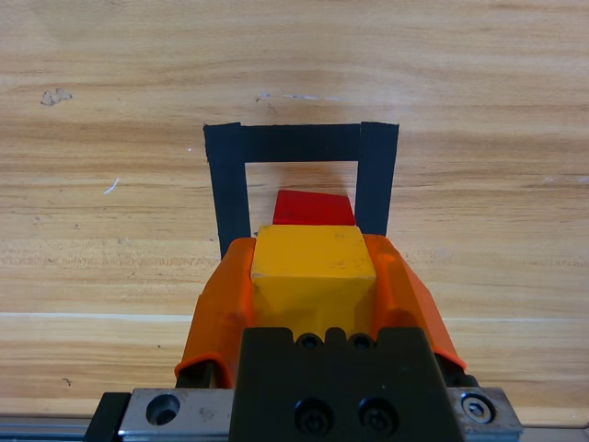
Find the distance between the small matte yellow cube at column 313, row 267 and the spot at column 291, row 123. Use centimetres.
~9.8 cm
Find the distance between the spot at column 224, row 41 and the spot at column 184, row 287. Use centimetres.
~15.1 cm
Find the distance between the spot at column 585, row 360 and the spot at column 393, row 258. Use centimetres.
~24.2 cm
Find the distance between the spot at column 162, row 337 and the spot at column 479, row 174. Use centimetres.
~23.6 cm
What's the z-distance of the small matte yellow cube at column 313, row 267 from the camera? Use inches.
~4.6 in
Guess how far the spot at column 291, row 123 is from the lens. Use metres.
~0.188 m
